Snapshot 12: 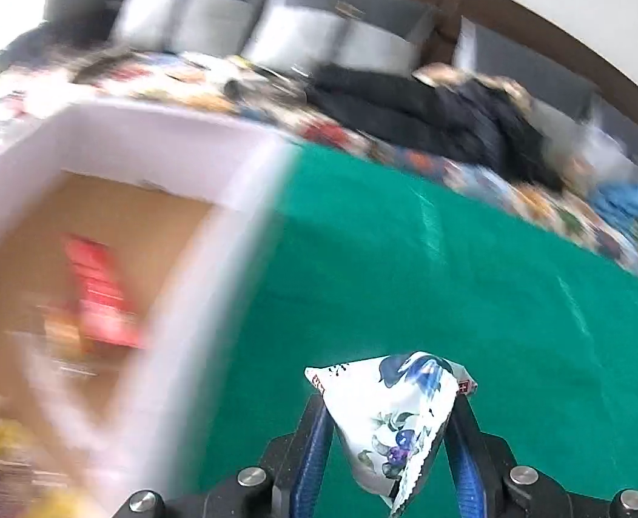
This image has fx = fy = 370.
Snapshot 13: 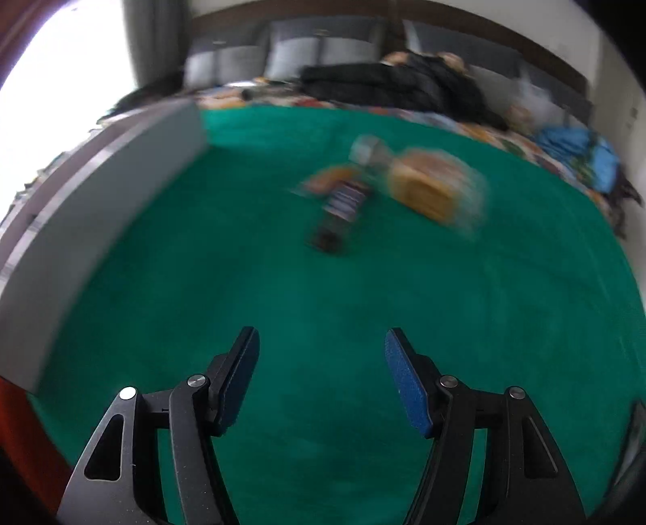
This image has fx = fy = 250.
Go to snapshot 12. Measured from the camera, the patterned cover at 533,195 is 96.4 cm away.
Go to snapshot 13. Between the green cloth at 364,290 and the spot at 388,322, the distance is 3.1 cm.
